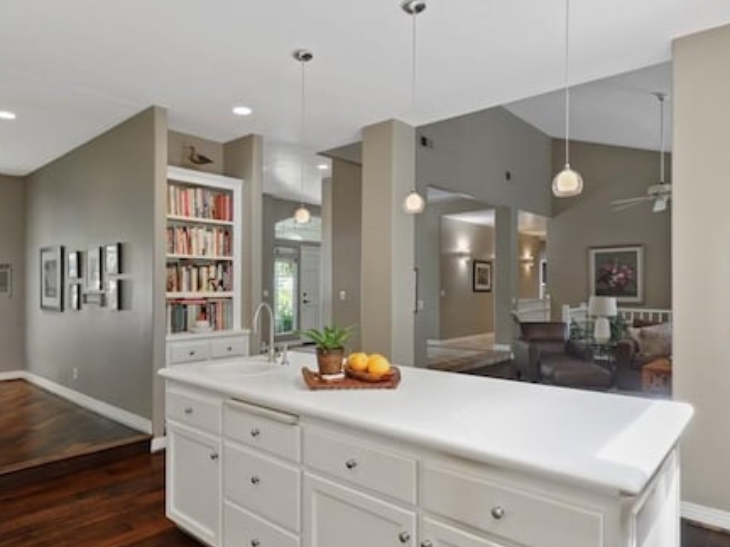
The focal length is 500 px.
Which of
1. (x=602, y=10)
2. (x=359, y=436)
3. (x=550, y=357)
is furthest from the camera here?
(x=550, y=357)

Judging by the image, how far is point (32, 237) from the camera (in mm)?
6084

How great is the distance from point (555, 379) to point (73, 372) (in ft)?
16.9

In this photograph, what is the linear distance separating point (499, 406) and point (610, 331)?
19.0 ft

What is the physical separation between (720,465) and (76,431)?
14.9ft

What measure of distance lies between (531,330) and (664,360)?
144 cm

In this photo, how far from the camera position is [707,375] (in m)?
2.84

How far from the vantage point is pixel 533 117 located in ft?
26.9

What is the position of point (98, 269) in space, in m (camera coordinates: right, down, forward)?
(-2.54, -0.04, 4.63)

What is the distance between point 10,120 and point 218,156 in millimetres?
1821

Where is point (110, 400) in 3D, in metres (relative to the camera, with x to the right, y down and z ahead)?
(-2.36, 1.18, 4.48)

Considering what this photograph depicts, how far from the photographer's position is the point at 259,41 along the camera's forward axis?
2959mm

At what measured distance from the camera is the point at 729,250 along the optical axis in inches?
110

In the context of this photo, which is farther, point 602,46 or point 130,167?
point 130,167

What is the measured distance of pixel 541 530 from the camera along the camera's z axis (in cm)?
131

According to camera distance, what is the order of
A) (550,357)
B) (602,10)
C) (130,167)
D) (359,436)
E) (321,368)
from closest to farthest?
1. (359,436)
2. (321,368)
3. (602,10)
4. (130,167)
5. (550,357)

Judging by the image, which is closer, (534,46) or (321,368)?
(321,368)

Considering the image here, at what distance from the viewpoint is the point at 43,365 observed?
5.71 m

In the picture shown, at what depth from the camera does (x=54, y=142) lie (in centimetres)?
493

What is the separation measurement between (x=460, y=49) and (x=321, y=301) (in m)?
7.18

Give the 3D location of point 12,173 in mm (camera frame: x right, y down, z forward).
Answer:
(-4528, -1288, 6201)

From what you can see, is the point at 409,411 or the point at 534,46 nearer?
the point at 409,411

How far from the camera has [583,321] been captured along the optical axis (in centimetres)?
770
